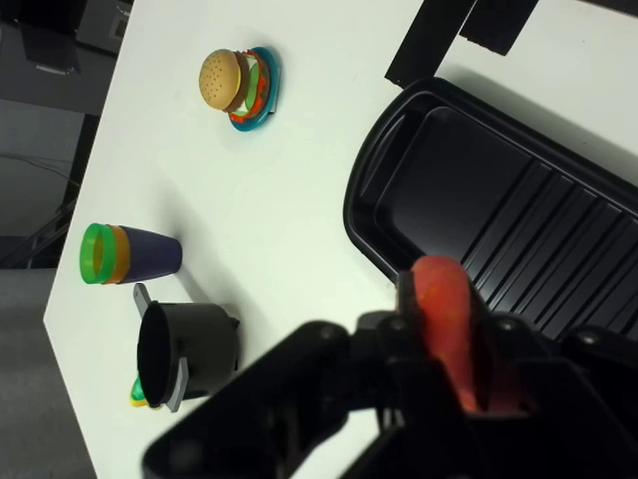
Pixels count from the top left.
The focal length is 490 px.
(1) Tell me how far into the scene the surface at (316, 92) sits, measured from the camera. Roughly is fine.
Solution: 53 cm.
(2) Report the depth value at the black tray at (475, 179). Roughly is fine.
Solution: 38 cm.
(3) camera to the toy burger at (239, 87) distance pls
Roughly is fine.
Solution: 55 cm.
(4) The surface at (178, 54) further away than the surface at (327, 206)? Return a boolean.
Solution: True
(5) What's the distance from my viewpoint to the surface at (129, 27)? Roughly is fine.
Solution: 87 cm.
